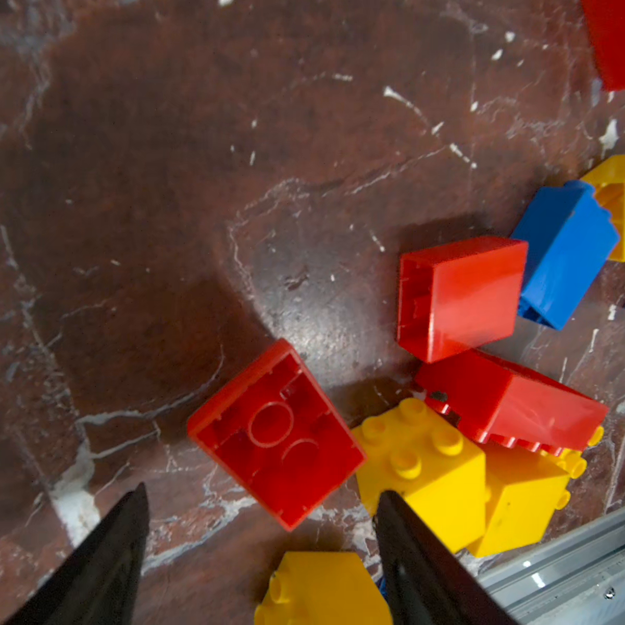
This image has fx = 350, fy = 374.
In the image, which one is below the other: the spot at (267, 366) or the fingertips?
the fingertips

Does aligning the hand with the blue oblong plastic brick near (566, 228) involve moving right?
yes

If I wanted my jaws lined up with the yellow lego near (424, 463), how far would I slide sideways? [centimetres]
right by 5.3 centimetres

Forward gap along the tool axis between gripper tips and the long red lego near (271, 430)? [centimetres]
around 1.0 centimetres

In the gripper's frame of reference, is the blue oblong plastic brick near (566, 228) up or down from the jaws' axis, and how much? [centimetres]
up by 5.8 centimetres

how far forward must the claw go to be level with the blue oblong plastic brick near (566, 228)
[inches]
around 2.1 inches

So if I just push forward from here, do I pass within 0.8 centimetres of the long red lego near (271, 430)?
no

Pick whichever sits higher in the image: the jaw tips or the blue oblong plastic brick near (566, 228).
the blue oblong plastic brick near (566, 228)

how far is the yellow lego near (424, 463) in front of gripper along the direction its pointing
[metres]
around 0.018 metres

